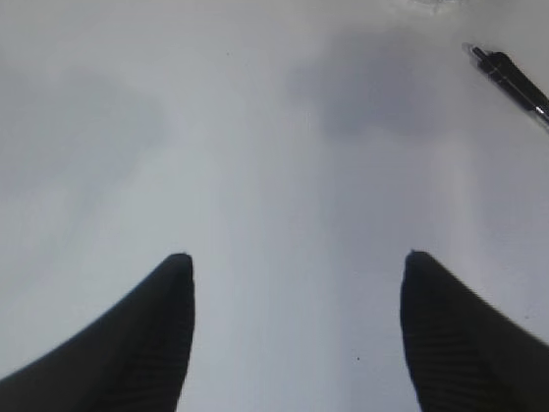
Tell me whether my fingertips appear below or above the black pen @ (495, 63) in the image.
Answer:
Below.
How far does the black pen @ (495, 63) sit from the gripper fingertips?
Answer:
About 9.1 inches.
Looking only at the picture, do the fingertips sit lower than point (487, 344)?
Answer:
No.
